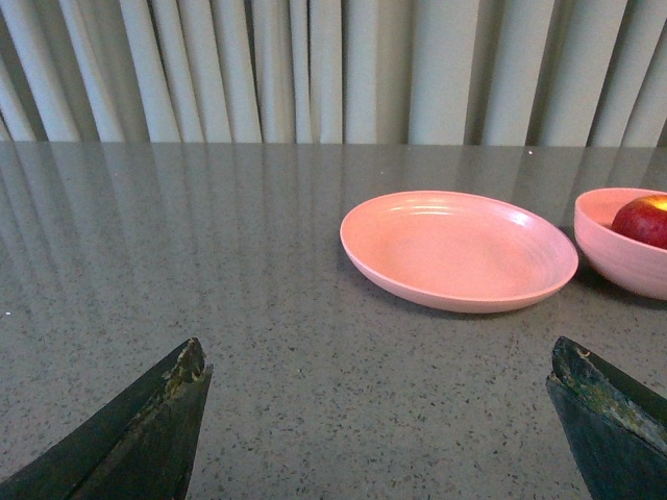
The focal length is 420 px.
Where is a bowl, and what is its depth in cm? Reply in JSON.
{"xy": [622, 261], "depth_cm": 29.8}
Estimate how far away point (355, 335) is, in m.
0.283
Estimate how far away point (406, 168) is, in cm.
62.3
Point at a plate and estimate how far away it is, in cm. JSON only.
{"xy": [459, 251], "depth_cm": 37.9}
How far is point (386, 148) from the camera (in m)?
0.710
